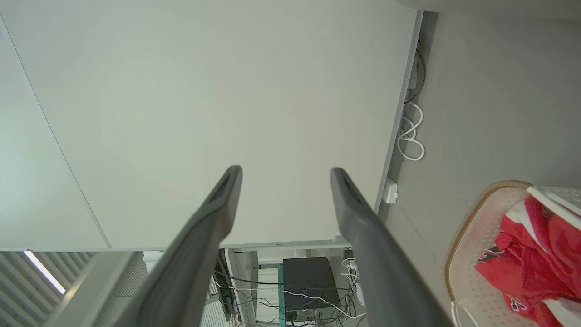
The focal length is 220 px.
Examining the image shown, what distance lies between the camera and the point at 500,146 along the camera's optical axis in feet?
1.528

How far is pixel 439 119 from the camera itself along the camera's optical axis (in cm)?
65.1

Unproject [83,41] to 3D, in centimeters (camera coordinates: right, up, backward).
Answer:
(-55.5, 32.4, -56.7)

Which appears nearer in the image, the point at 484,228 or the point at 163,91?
the point at 484,228

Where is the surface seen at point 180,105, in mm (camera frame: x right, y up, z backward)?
(-332, 172, -678)

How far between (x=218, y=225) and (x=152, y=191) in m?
0.893

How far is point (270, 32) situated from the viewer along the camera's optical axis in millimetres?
602

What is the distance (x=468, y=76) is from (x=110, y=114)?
1017 millimetres

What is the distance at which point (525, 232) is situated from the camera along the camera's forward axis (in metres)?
0.319

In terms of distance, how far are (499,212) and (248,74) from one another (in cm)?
65.5

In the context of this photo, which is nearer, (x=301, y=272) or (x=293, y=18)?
(x=293, y=18)

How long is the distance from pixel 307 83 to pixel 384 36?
25.5 cm

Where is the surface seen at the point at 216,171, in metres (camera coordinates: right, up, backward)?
(-0.262, -0.036, -0.800)

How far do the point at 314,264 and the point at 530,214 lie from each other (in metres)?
2.227

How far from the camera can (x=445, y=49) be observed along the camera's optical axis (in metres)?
0.608

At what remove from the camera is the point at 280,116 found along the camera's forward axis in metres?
0.719

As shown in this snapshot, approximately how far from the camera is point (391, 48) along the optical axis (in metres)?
0.645

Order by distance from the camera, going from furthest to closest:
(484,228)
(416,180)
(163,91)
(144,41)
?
(416,180) → (163,91) → (144,41) → (484,228)

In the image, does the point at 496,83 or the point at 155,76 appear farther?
the point at 155,76

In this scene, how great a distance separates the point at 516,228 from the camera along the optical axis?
33.6 cm

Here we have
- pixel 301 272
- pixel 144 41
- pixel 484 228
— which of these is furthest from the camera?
pixel 301 272

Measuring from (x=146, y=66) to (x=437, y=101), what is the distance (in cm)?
85.6

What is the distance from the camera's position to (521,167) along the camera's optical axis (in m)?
0.421
